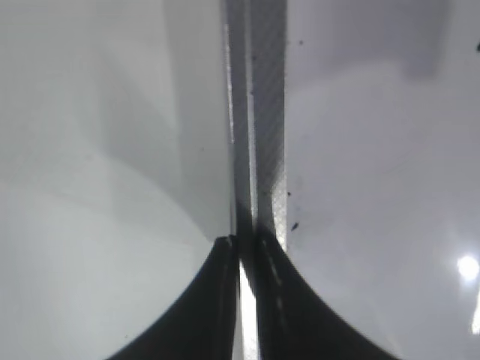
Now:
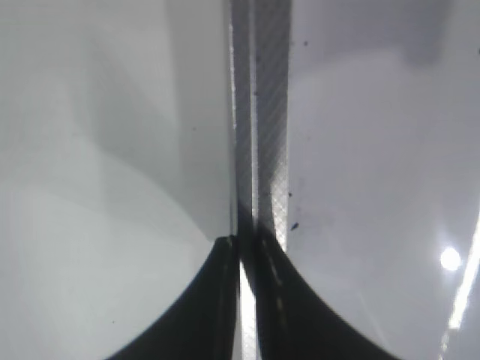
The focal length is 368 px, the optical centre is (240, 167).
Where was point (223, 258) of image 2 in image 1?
on the gripper
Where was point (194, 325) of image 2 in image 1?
on the gripper
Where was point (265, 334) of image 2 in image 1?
on the gripper
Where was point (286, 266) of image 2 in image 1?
on the gripper
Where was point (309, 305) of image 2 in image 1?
on the gripper
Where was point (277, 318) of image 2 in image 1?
on the gripper
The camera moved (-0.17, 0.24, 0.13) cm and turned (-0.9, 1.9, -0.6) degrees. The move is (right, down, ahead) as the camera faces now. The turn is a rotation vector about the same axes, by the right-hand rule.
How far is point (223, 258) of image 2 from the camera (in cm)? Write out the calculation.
Match in image 1: it moves with the camera, so can't triangulate
Depth: about 10.0 cm
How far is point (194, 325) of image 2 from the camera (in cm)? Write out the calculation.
Match in image 1: it moves with the camera, so can't triangulate
Depth: about 7.1 cm
